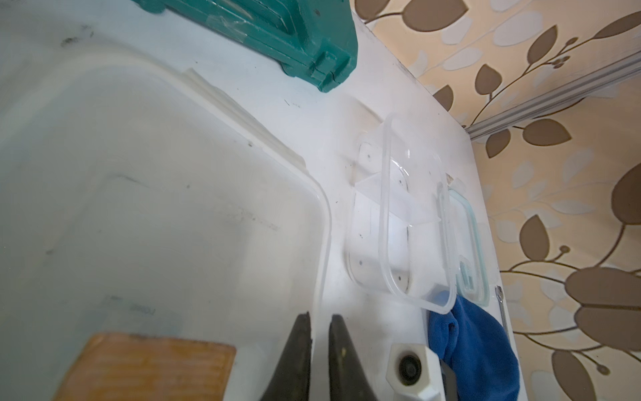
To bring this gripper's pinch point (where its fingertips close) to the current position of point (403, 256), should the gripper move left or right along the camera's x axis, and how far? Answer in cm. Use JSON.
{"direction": "right", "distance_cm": 11.2}

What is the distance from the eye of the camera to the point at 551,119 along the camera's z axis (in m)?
0.596

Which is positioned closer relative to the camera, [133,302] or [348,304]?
[133,302]

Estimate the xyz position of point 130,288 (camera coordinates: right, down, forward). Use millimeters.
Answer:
(-103, 45, 121)

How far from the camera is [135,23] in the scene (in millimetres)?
153

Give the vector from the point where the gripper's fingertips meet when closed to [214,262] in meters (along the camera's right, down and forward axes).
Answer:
(-0.071, -0.011, 0.055)

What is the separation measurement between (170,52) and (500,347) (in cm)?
46.5

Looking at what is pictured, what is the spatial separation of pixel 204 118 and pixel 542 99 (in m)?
0.820

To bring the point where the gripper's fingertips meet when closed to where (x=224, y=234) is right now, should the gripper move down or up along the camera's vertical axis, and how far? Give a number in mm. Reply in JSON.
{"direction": "up", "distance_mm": 28}

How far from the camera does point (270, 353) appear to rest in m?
0.161

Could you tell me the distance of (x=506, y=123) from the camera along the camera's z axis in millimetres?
654

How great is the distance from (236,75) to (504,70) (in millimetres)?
627

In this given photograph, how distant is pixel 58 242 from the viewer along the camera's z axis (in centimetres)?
10.9

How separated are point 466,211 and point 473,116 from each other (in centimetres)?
33.9

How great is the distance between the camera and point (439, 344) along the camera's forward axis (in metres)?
0.285

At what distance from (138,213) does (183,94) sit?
0.085 meters

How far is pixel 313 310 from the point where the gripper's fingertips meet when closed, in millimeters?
104

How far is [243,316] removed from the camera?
15.5 cm

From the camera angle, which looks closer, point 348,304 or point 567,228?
point 348,304

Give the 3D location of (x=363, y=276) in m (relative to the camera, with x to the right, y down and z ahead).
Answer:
(0.047, 0.077, 0.242)

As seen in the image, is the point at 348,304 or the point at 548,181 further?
the point at 548,181

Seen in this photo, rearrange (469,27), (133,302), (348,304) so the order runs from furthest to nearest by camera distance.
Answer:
(469,27) → (348,304) → (133,302)

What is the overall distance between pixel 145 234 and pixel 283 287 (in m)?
0.099

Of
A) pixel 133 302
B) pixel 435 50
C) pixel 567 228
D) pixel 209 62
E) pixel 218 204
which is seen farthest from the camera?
pixel 567 228

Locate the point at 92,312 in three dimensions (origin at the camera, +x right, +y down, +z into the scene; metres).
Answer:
(-0.113, 0.052, 0.111)

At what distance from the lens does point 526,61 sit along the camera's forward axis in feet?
1.636

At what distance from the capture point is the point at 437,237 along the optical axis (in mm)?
380
